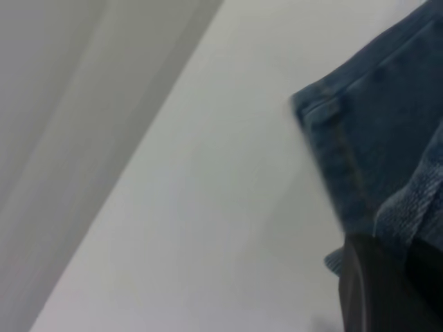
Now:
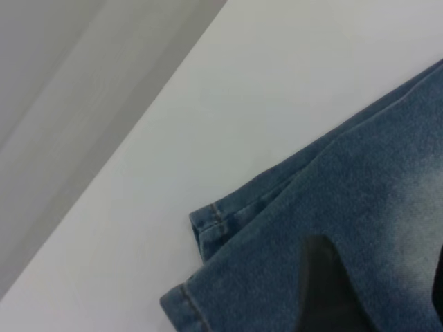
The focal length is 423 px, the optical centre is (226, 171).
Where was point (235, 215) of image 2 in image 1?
[347, 90]
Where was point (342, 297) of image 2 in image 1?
on the gripper
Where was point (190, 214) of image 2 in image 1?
[290, 97]
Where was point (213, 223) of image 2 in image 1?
[320, 102]
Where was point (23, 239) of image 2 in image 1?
[119, 144]
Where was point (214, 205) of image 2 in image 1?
[319, 82]
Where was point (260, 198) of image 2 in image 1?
[378, 65]
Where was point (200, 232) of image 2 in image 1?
[305, 113]
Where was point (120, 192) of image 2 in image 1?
[210, 84]
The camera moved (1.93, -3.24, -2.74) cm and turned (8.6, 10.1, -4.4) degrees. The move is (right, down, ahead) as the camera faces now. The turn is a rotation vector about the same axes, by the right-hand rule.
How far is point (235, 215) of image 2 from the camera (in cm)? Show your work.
Same point in image 1: (347, 90)
Lens distortion: small
Without the rotation = (347, 90) rotated by (-8.6, -10.1, 4.4) degrees = (271, 162)
Disparity in y = 162 - 215 = -53 px
Pixels from centre = 162 - 171 = -9 px
Depth = (focal length × move down - pixels from centre × move ahead) / disparity = (423 × (-3.24) - (-9) × (-2.74)) / (-53) = (-1370.52 - 24.66) / (-53) = -1395.18 / (-53) = 26.3 cm
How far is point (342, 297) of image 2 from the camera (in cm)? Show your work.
Same point in image 1: it moves with the camera, so can't triangulate
Depth ≈ 8.9 cm
